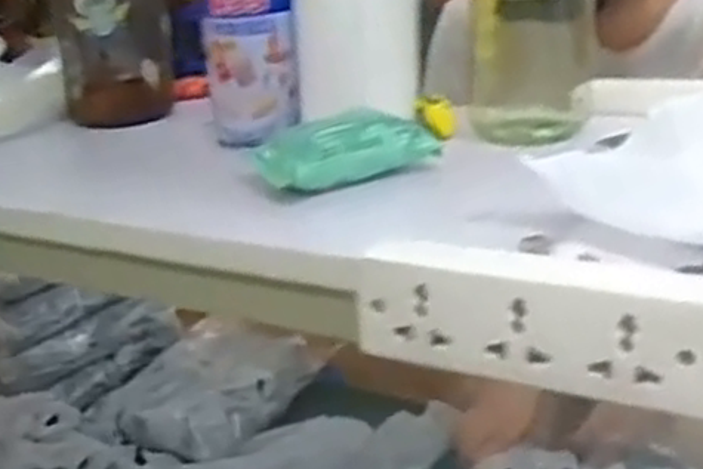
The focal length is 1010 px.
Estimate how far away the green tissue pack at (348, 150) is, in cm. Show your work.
Edges: (260, 174), (430, 130)
Physical size ≈ 10.4 cm
Apparent size = √((430 - 260)² + (174 - 130)²) = 176 px
Depth = focal length · physical size / apparent size = 1010 · 10.4 / 176 = 59.7 cm
